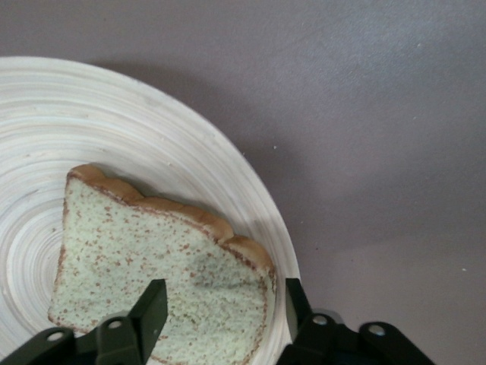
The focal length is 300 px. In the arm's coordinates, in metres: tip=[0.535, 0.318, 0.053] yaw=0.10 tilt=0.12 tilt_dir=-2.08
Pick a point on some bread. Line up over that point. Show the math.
Bread: pixel (125, 239)
Where the gripper would land: (226, 285)
Offset right in the picture ≈ -0.058 m
Offset up in the picture ≈ 0.027 m
Picture right, in the arm's axes = (cos(yaw), sin(yaw)) = (cos(0.10), sin(0.10)) = (0.995, 0.100)
Picture up, in the arm's axes = (-sin(yaw), cos(yaw)) = (-0.100, 0.995)
Move = offset right × picture right + offset up × picture up = -0.058 × (0.995, 0.100) + 0.027 × (-0.100, 0.995) = (-0.060, 0.021) m
Goal = tip + move = (0.535, 0.318) + (-0.060, 0.021) = (0.475, 0.339) m
Distance to move = √((-0.060)² + 0.021²) = 0.064 m
Lined up to begin with (within 0.02 m)? 0.064 ≥ 0.02, so no
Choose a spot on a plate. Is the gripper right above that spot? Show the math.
Plate: pixel (70, 114)
Where the gripper would land: (226, 285)
Offset right in the picture ≈ -0.086 m
Offset up in the picture ≈ 0.097 m
Picture right, in the arm's axes = (cos(yaw), sin(yaw)) = (cos(0.10), sin(0.10)) = (0.995, 0.100)
Picture up, in the arm's axes = (-sin(yaw), cos(yaw)) = (-0.100, 0.995)
Move = offset right × picture right + offset up × picture up = -0.086 × (0.995, 0.100) + 0.097 × (-0.100, 0.995) = (-0.095, 0.088) m
Goal = tip + move = (0.535, 0.318) + (-0.095, 0.088) = (0.440, 0.406) m
Distance to move = √((-0.095)² + 0.088²) = 0.129 m
Lined up (within 0.02 m)? 0.129 ≥ 0.02, so no
